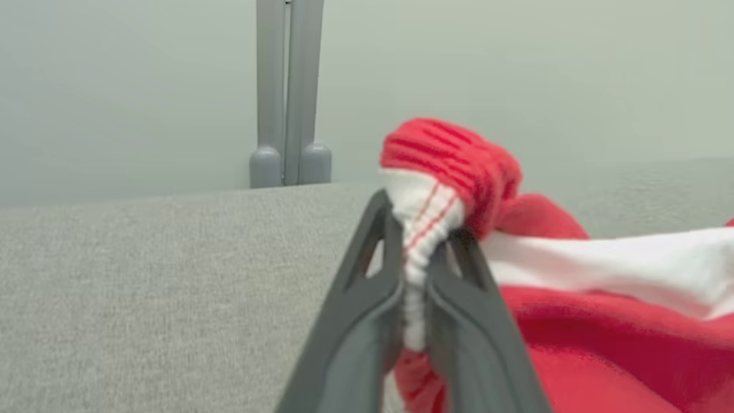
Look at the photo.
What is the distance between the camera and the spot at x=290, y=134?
~28.5 in.

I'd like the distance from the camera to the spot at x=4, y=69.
~22.6 in.

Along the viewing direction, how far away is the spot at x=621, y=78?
~33.2 in.

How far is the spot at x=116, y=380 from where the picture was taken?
~9.8 in.

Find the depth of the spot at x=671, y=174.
~19.5 in.

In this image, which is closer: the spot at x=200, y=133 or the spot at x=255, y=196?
The spot at x=255, y=196.

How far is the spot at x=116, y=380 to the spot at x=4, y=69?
~18.5 in.

